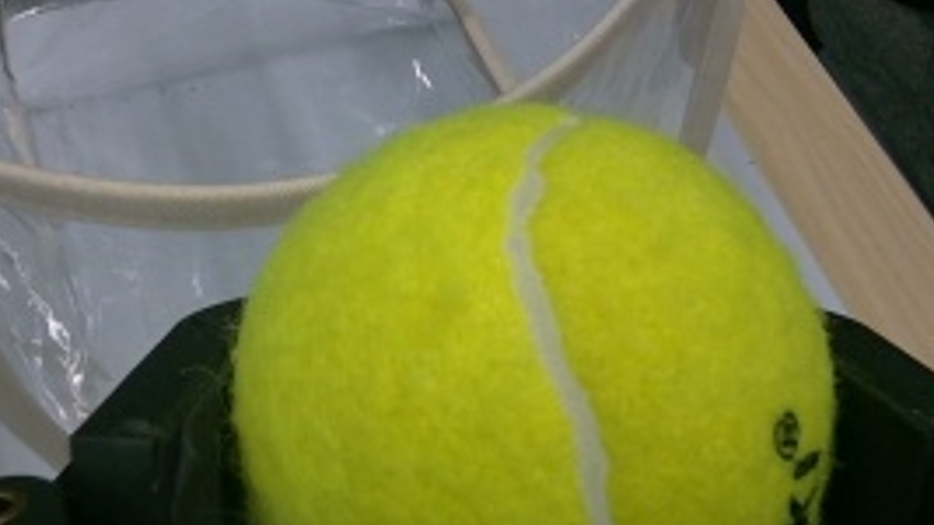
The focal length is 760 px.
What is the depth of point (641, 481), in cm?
6.3
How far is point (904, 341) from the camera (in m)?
0.389
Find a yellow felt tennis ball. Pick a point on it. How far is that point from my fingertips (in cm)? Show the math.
Where the fingertips would meet: at (510, 348), depth ≈ 11.2 cm
Yellow felt tennis ball: at (536, 365), depth ≈ 6.3 cm
Ahead = object depth - fingertip depth = 6.3 - 11.2 = -4.9 cm
Right of the fingertips ≈ -0.2 cm
Down from the fingertips ≈ -0.1 cm
Total distance = √(ahead² + right² + down²) = √((-4.9)² + (-0.2)² + (-0.1)²) = 4.9 cm
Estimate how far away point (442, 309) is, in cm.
6.5
